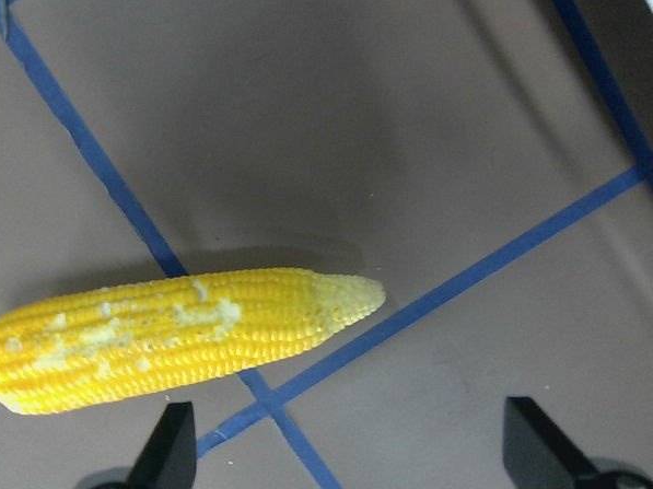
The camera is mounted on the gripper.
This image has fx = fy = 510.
required end effector move to reach the corn near x=173, y=330 (cm; count left and up and forward as positive) = +7.1, +0.6, +6.2
